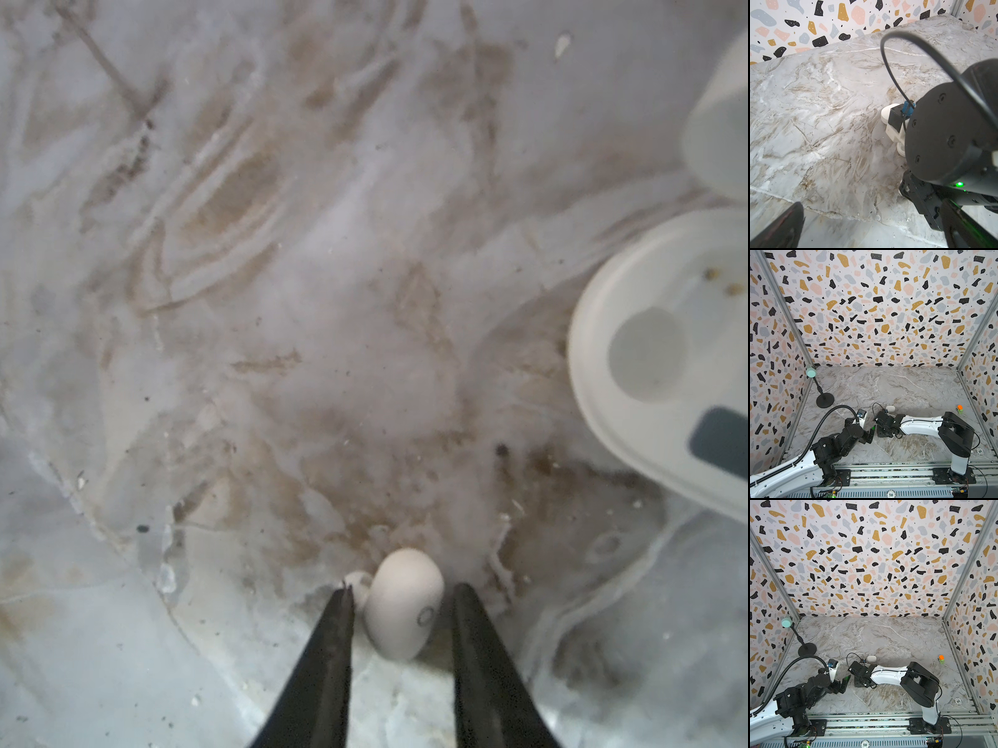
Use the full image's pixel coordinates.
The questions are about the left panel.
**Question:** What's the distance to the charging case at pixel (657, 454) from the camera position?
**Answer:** Estimated at 6.4 centimetres.

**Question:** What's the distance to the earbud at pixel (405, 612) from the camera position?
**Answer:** Estimated at 9.1 centimetres.

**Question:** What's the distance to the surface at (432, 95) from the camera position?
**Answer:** Estimated at 8.3 centimetres.

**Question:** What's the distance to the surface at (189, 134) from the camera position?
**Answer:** Estimated at 10.0 centimetres.

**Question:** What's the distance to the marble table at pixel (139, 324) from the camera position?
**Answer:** Estimated at 11.2 centimetres.

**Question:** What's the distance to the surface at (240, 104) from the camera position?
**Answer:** Estimated at 9.5 centimetres.

